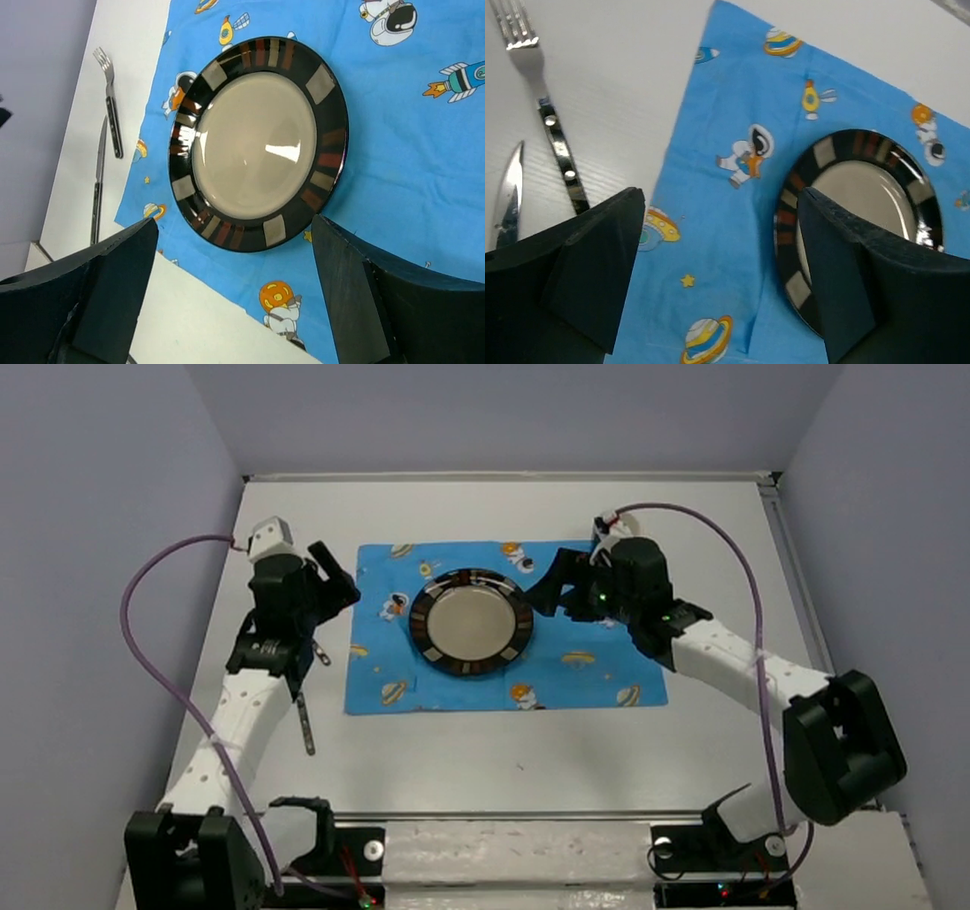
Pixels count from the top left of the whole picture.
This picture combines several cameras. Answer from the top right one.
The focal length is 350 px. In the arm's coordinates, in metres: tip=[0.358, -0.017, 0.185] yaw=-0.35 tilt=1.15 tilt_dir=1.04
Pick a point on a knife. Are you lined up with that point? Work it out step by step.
Knife: at (508, 196)
Spot straight below the gripper: (654, 216)
Error right in the picture ~ -0.114 m
Error up in the picture ~ 0.014 m
Picture right, in the arm's axes = (cos(yaw), sin(yaw)) = (cos(-0.35), sin(-0.35)) = (0.939, -0.343)
Picture up, in the arm's axes = (-sin(yaw), cos(yaw)) = (0.343, 0.939)
Move = error right * picture right + error up * picture up = -0.114 * (0.939, -0.343) + 0.014 * (0.343, 0.939) = (-0.102, 0.052) m
Goal = tip + move = (0.358, -0.017) + (-0.102, 0.052) = (0.256, 0.035) m
Distance to move = sqrt((-0.102)**2 + 0.052**2) = 0.114 m
Lined up (within 0.02 m)? 0.114 >= 0.02, so no
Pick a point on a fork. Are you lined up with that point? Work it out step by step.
Fork: at (537, 72)
Spot straight below the gripper: (654, 216)
Error right in the picture ~ -0.104 m
Error up in the picture ~ 0.116 m
Picture right, in the arm's axes = (cos(yaw), sin(yaw)) = (cos(-0.35), sin(-0.35)) = (0.939, -0.343)
Picture up, in the arm's axes = (-sin(yaw), cos(yaw)) = (0.343, 0.939)
Move = error right * picture right + error up * picture up = -0.104 * (0.939, -0.343) + 0.116 * (0.343, 0.939) = (-0.058, 0.145) m
Goal = tip + move = (0.358, -0.017) + (-0.058, 0.145) = (0.300, 0.128) m
Distance to move = sqrt((-0.058)**2 + 0.145**2) = 0.156 m
Lined up (within 0.02 m)? 0.156 >= 0.02, so no
